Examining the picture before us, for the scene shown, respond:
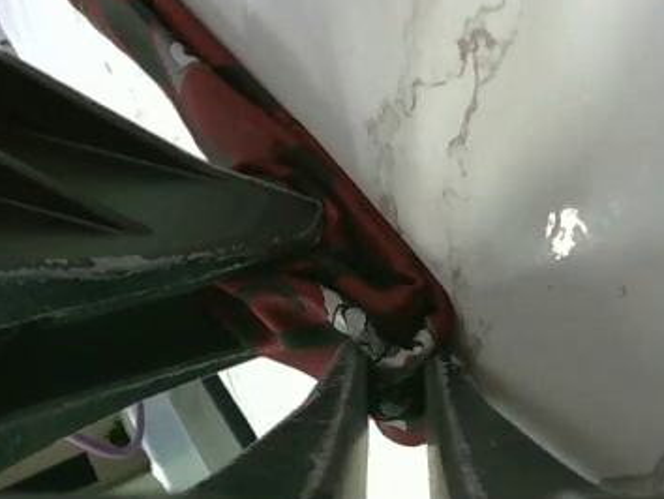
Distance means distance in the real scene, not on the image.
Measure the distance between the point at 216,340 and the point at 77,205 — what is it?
0.04m

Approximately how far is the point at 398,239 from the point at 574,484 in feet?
0.25

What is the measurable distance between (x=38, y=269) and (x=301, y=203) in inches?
2.03

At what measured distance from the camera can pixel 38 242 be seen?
0.453 ft

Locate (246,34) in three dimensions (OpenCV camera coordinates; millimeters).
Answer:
(-20, -52, 181)

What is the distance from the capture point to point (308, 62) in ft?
0.52

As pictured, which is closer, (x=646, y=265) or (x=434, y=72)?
(x=646, y=265)

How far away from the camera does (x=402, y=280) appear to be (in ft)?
0.47

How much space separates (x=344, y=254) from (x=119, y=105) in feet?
0.76

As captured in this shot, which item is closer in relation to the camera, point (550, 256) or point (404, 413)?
point (550, 256)

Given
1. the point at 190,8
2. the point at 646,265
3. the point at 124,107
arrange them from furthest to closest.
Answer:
1. the point at 124,107
2. the point at 190,8
3. the point at 646,265

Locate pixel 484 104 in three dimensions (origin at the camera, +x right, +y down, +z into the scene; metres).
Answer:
(0.023, -0.022, 0.108)

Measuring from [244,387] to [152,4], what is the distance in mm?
177

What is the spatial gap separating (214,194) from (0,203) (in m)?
0.04

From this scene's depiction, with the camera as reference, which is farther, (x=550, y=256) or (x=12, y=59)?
(x=12, y=59)

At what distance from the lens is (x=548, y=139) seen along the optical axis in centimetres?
9.8

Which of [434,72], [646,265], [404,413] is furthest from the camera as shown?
[404,413]

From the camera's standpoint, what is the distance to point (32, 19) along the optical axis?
0.51 m

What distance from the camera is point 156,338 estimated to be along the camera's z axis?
0.534 ft

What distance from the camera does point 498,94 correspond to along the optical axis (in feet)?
0.34

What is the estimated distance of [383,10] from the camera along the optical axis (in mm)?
123

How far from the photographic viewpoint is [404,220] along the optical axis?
5.68 inches

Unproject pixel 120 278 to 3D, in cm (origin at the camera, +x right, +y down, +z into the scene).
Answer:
(-3.7, 0.5, 13.5)
